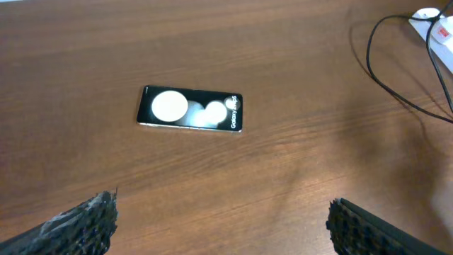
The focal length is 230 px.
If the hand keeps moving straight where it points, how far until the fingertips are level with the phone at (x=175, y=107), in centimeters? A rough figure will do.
About 27 centimeters.
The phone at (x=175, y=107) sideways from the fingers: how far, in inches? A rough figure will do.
Left by 3 inches.
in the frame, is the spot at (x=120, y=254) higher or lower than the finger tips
Lower.
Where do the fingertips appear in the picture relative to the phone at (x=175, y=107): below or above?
Below.
